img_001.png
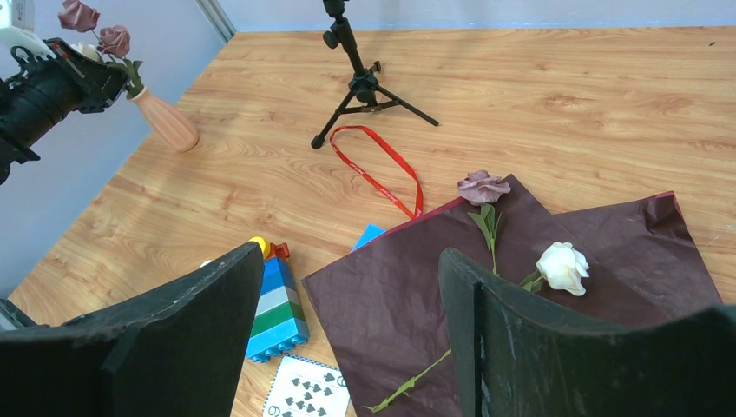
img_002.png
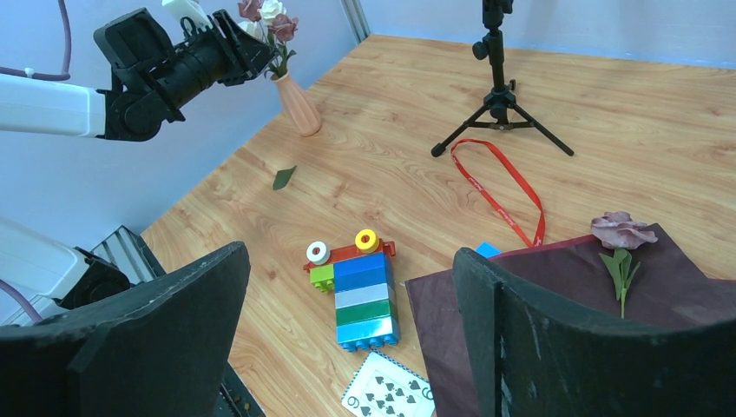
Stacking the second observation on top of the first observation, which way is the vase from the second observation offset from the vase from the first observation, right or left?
right
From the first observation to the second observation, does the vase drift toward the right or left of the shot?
right
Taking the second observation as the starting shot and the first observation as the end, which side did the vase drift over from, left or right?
right
